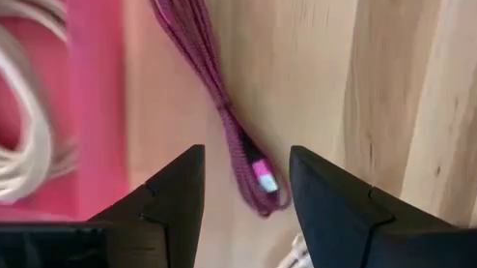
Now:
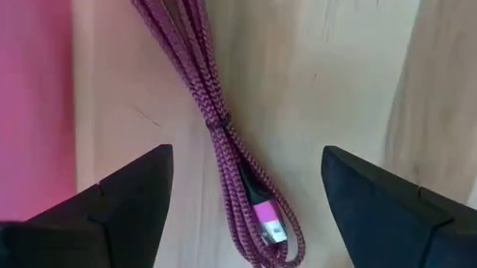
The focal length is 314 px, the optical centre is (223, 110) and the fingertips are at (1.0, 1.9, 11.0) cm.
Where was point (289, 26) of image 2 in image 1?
[269, 39]
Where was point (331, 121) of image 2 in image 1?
[303, 105]
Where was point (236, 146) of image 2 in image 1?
[237, 123]
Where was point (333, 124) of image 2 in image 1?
[304, 106]
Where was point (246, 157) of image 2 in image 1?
[245, 130]
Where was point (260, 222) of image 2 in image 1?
[257, 177]
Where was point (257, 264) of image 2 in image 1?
[259, 211]
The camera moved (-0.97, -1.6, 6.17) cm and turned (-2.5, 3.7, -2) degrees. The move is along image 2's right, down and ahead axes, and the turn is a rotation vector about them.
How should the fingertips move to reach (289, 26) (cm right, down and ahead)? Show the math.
In image 1: (269, 39)
Lens distortion: small
With the camera's turn undone = (269, 39) rotated by (2.5, -3.7, 2) degrees = (252, 26)
Parallax in x = 252 − 289 = -37 px
Pixels from centre = 252 − 223 = 29 px
Depth = (focal length × move right − pixels from centre × move ahead) ÷ parallax = (314 × (-0.97) − 29 × 6.17) ÷ (-37) = (-304.58 − 178.93) ÷ (-37) = -483.51 ÷ (-37) = 13.1 cm
Right of the camera = (x − centre x) × depth ÷ focal length = (289 − 223) × 13.1 ÷ 314 = 2.8 cm
Down from the camera = (y − centre y) × depth ÷ focal length = (26 − 110) × 13.1 ÷ 314 = -3.5 cm
Offset = (right, down, depth) − fingertips = (2.8, -3.5, 13.1) − (1.0, 1.9, 11.0) = (1.8, -5.4, 2.1) cm
Between the fingers? no
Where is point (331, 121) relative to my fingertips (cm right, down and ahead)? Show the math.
In image 1: (303, 105)
Lens distortion: small
With the camera's turn undone = (303, 105) rotated by (2.5, -3.7, 2) degrees = (282, 94)
Parallax in x = 282 − 331 = -49 px
Pixels from centre = 282 − 223 = 59 px
Depth = (focal length × move right − pixels from centre × move ahead) ÷ parallax = (314 × (-0.97) − 59 × 6.17) ÷ (-49) = (-304.58 − 364.03) ÷ (-49) = -668.61 ÷ (-49) = 13.6 cm
Right of the camera = (x − centre x) × depth ÷ focal length = (331 − 223) × 13.6 ÷ 314 = 4.7 cm
Down from the camera = (y − centre y) × depth ÷ focal length = (121 − 110) × 13.6 ÷ 314 = 0.5 cm
Offset = (right, down, depth) − fingertips = (4.7, 0.5, 13.6) − (1.0, 1.9, 11.0) = (3.7, -1.4, 2.6) cm
Between the fingers? no
